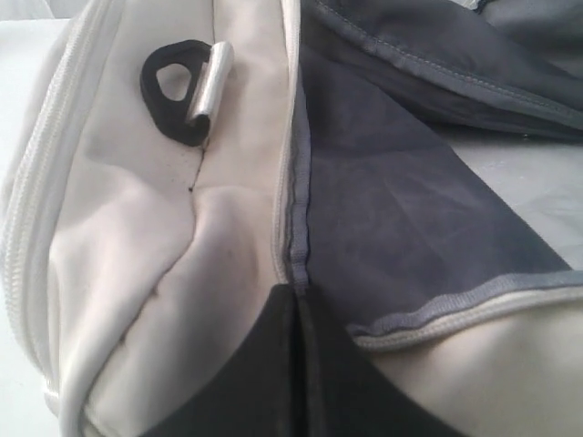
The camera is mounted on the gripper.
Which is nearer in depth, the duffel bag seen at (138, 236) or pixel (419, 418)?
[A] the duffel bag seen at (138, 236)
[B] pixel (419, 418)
B
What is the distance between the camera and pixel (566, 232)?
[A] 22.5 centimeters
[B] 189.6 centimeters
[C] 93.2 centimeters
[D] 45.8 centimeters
A
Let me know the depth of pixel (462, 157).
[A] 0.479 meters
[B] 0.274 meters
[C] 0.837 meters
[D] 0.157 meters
B
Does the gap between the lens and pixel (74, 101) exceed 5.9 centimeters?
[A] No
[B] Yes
B
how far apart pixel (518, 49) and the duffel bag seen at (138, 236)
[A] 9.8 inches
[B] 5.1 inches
A
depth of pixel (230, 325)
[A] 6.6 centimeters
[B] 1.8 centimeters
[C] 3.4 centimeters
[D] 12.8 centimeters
D
